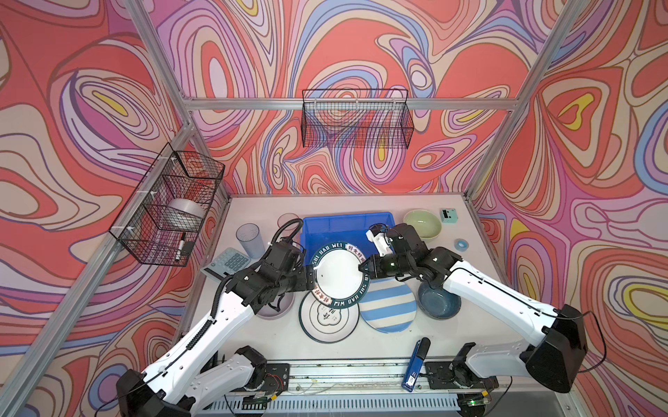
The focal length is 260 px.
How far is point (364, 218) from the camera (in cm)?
105.4
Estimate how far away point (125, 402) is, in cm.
38.5
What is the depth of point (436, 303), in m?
0.893
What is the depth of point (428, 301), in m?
0.892
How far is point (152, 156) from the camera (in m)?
0.764
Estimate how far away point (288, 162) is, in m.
1.147
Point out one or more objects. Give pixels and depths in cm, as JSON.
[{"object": "small mint timer box", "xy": [449, 215], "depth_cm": 113.5}, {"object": "blue tape roll", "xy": [459, 248], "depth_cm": 104.3}, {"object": "blue black handheld tool", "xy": [409, 382], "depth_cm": 71.0}, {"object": "white tape roll", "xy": [189, 214], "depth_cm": 71.6}]
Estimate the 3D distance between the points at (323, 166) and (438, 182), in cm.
57.6
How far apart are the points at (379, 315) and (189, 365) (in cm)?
60.1
